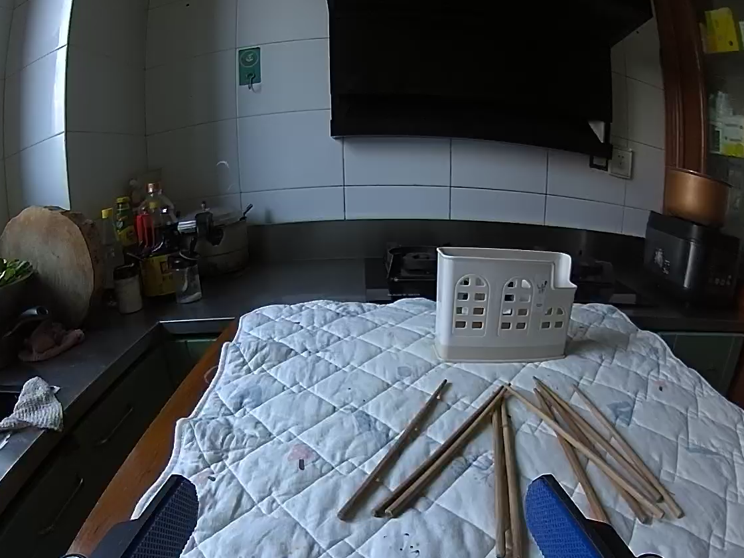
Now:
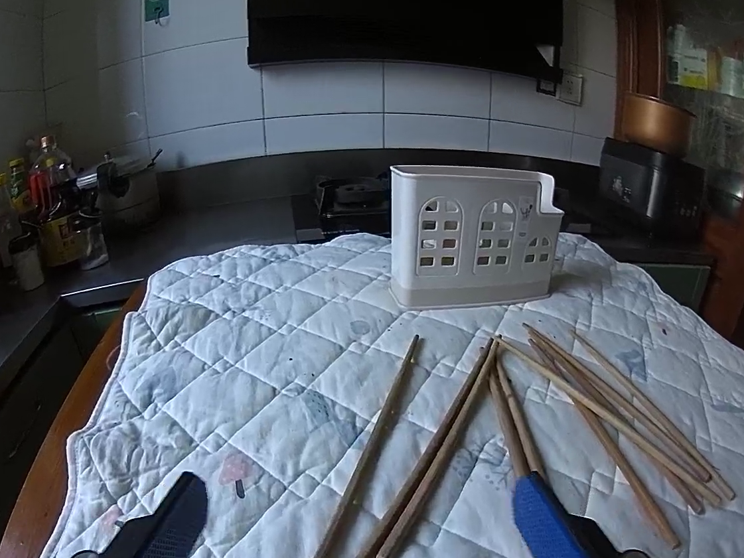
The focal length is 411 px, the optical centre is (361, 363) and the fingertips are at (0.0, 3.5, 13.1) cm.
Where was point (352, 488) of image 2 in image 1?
[376, 471]
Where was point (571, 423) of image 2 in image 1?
[550, 449]
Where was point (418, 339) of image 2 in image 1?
[446, 383]
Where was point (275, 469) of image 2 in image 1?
[327, 456]
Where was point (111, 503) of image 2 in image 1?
[205, 466]
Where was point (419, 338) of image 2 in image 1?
[447, 382]
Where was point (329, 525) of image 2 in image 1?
[356, 491]
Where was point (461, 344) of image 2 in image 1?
[479, 388]
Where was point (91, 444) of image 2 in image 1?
[195, 427]
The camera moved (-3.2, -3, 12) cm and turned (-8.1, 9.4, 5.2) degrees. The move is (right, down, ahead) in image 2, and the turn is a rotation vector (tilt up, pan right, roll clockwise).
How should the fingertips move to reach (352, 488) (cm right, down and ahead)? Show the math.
Match in image 1: (376, 471)
Lens distortion: small
Without the rotation = (376, 471) rotated by (8.1, -9.4, -5.2) degrees = (316, 412)
Parallax in y = 412 − 488 = -76 px
Pixels from centre = 412 − 363 = 49 px
Depth = (focal length × move down − pixels from centre × move ahead) / parallax = (411 × (-3) − 49 × 12) / (-76) = (-1233 − 588) / (-76) = -1821 / (-76) = 24.0 cm
Right of the camera ≈ -0.5 cm
Down from the camera ≈ 7.5 cm
Offset = (right, down, depth) − fingertips = (-0.5, 7.5, 24.0) − (0.0, 3.5, 13.1) = (-0.5, 4.0, 10.9) cm
Would closing now pinch that exact spot? no
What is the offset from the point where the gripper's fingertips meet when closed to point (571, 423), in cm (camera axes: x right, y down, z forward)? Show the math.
Match in image 1: (550, 449)
Lens distortion: large, but it has little effect on this depth
Without the rotation = (550, 449) rotated by (8.1, -9.4, -5.2) degrees = (475, 373)
Parallax in x = 475 − 571 = -96 px
Pixels from centre = 475 − 361 = 114 px
Depth = (focal length × move right − pixels from centre × move ahead) / parallax = (411 × (-3.2) − 114 × 12) / (-96) = (-1315.2 − 1368) / (-96) = -2683.2 / (-96) = 27.9 cm
Right of the camera ≈ 15.9 cm
Down from the camera ≈ 4.5 cm
Offset = (right, down, depth) − fingertips = (15.9, 4.5, 27.9) − (0.0, 3.5, 13.1) = (15.9, 1.0, 14.8) cm
Would closing now pinch that exact spot? no
